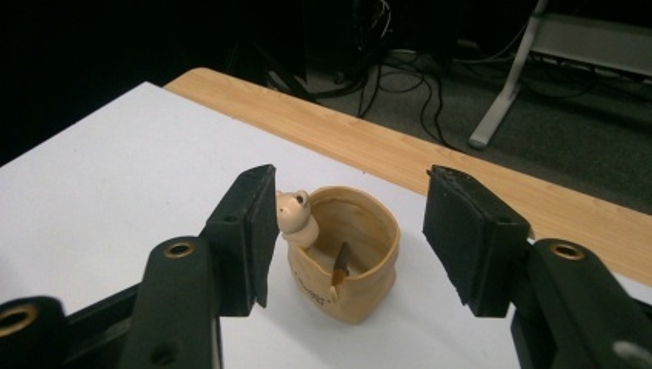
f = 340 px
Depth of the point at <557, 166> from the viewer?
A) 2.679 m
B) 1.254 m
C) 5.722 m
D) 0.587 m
B
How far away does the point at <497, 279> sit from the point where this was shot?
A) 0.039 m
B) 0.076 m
B
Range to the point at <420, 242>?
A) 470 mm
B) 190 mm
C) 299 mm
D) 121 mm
C
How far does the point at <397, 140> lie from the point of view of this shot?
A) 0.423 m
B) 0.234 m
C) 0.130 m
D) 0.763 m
A
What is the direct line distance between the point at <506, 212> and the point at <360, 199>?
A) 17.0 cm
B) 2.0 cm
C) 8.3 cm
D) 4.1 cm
A
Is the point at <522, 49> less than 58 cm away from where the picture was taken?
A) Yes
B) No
B
